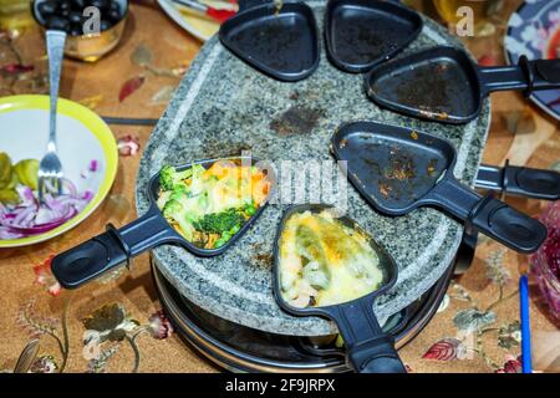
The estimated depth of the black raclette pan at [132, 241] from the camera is 0.797 meters.
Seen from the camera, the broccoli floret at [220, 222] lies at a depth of 0.820 meters.
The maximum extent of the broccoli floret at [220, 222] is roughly 0.037 meters.
